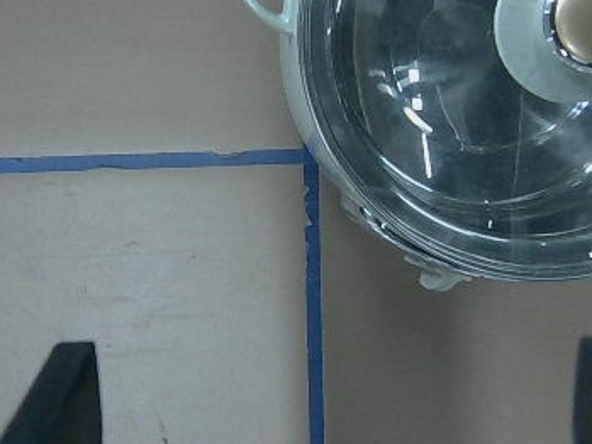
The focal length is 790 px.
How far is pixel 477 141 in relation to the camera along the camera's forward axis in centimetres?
43.6

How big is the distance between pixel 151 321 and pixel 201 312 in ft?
0.109

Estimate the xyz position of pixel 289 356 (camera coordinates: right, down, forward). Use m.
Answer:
(-0.005, 0.090, 0.538)

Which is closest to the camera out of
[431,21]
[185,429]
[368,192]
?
[368,192]

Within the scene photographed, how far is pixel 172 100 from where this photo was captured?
50.5 cm

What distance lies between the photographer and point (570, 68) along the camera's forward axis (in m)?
0.321

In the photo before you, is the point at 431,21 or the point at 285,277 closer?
the point at 431,21

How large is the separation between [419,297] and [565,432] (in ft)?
0.456

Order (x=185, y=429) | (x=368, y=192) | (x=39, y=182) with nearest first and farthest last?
(x=368, y=192) < (x=39, y=182) < (x=185, y=429)

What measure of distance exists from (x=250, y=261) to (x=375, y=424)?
0.462ft

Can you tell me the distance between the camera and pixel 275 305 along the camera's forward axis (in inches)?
20.93

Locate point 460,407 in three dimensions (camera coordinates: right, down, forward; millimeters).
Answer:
(111, 125, 548)

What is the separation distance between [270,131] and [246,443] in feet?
0.696

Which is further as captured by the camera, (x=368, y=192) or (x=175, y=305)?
(x=175, y=305)

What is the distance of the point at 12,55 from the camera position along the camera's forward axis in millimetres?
496

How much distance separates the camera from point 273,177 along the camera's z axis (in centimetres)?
51.6

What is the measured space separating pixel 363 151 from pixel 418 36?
0.083 metres

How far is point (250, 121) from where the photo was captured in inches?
20.04

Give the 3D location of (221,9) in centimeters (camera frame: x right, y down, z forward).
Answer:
(-4.7, -13.5, 49.5)

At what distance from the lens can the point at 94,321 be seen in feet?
1.736

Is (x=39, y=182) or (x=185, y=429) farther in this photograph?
(x=185, y=429)

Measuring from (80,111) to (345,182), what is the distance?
209mm

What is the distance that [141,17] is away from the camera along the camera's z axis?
1.623ft
